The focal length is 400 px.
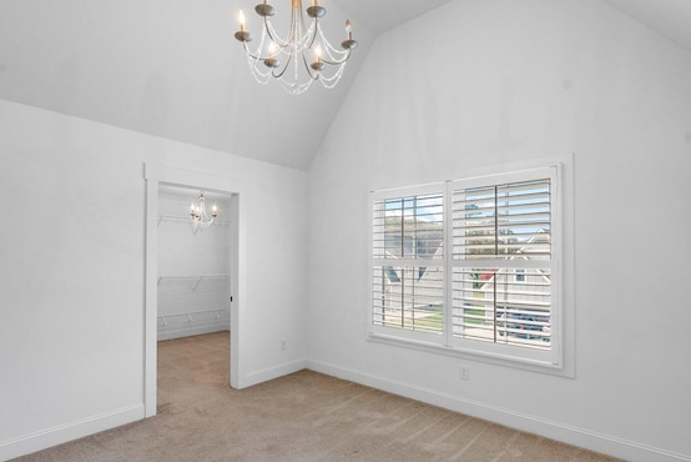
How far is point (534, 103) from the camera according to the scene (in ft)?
10.7

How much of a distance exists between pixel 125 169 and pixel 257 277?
175 cm

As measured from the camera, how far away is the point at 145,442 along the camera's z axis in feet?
10.3

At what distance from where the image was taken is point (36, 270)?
3.09 m

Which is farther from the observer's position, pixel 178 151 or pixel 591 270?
pixel 178 151

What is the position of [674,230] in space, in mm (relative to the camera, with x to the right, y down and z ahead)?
(2222, -4, 2621)

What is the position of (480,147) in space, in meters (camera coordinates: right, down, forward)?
(1.22, -0.74, 3.55)

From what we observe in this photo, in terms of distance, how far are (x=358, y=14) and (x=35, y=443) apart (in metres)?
4.60

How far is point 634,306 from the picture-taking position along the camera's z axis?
2752mm

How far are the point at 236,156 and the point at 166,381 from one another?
269 cm

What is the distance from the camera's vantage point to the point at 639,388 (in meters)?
2.71

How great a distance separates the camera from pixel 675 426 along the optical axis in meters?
2.57

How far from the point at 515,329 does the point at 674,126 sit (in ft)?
6.00

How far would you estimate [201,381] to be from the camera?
4.63m

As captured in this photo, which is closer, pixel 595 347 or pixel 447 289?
pixel 595 347

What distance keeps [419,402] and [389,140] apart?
2694 millimetres

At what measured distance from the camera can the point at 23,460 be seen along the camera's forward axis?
2.91 m

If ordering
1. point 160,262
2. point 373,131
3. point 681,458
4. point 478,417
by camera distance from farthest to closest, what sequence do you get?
point 160,262 → point 373,131 → point 478,417 → point 681,458

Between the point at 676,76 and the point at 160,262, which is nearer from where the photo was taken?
the point at 676,76

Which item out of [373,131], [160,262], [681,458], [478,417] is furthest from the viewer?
[160,262]

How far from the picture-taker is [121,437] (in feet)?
10.6

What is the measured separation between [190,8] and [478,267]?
316cm

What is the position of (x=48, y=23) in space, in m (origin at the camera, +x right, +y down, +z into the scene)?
(-2.01, -1.41, 2.80)
